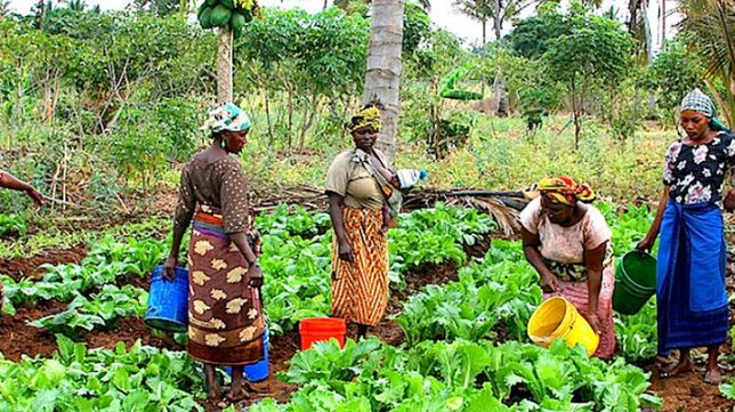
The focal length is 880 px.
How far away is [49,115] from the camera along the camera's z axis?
46.7ft

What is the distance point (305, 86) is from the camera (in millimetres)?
16359

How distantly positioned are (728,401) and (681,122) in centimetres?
159

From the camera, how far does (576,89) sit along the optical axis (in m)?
17.6

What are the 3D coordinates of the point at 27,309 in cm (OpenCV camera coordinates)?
(-235, 72, 606)

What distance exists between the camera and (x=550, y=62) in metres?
15.6

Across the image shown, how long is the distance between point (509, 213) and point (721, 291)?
172 inches

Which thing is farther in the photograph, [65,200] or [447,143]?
[447,143]

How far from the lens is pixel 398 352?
15.0 feet

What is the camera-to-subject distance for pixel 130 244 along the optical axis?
24.3 feet

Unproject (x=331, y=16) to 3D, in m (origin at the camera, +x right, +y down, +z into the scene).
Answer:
(-0.65, -3.41, 15.80)

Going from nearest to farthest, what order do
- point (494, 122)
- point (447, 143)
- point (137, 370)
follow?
point (137, 370), point (447, 143), point (494, 122)

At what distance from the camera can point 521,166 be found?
13.1m

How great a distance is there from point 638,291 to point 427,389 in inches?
85.6

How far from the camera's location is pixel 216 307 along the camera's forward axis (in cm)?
453

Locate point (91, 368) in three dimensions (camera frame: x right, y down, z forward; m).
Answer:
(-1.44, 0.85, 4.59)

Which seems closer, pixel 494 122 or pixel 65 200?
pixel 65 200

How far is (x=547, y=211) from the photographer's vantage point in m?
4.78

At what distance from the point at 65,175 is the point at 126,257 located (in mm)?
3253

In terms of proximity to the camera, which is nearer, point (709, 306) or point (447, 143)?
point (709, 306)

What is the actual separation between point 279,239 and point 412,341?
2.75m

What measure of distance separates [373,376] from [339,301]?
4.83 ft

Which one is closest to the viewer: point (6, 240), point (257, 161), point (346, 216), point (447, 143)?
point (346, 216)
